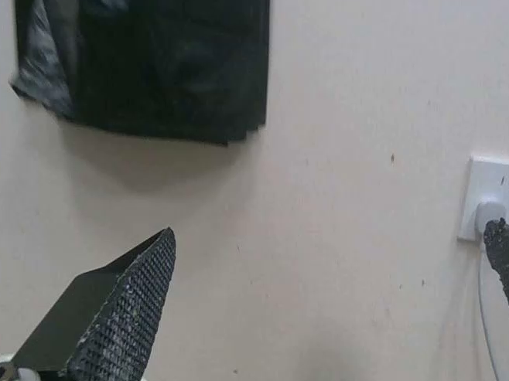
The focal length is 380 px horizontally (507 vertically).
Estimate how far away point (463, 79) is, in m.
0.487
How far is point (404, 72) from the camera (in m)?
0.484
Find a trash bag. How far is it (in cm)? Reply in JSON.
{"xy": [141, 42], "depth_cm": 39.2}
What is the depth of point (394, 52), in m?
0.478
